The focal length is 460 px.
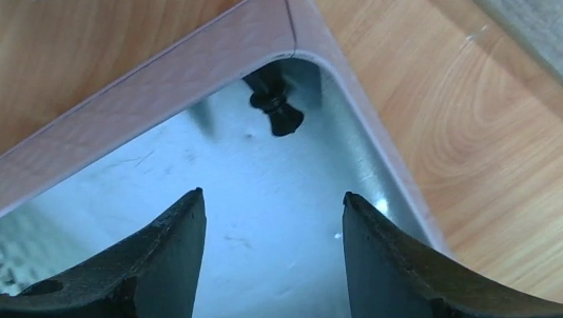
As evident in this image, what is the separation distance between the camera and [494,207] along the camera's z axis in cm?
20.1

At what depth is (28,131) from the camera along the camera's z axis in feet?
0.54

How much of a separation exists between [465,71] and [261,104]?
7.3 centimetres

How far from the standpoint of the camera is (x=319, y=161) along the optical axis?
176 mm

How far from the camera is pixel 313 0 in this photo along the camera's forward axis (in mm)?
143

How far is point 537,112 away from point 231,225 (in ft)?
0.42

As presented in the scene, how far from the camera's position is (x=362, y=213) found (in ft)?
0.40

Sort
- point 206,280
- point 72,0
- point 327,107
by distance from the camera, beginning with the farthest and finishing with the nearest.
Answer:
1. point 206,280
2. point 327,107
3. point 72,0

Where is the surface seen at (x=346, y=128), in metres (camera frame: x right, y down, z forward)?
(0.024, -0.011, 0.167)

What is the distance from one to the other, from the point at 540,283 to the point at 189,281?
19.6cm

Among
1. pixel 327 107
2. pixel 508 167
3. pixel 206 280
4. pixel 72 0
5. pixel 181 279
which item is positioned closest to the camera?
pixel 181 279

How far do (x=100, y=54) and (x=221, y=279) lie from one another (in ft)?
0.38

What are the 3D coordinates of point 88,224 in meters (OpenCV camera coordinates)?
(-0.080, 0.027, 0.188)

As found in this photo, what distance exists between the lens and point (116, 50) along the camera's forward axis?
0.15 metres

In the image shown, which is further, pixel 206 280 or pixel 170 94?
pixel 206 280

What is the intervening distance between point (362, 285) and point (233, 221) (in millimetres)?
88

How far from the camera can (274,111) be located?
0.16m

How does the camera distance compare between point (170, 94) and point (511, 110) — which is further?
point (511, 110)

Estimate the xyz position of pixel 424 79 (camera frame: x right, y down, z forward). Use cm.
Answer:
(5.1, -2.8, 16.2)

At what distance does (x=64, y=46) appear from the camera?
0.480 ft

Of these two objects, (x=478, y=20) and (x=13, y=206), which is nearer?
(x=13, y=206)

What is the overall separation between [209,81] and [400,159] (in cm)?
9.9

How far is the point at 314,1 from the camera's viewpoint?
0.14 metres
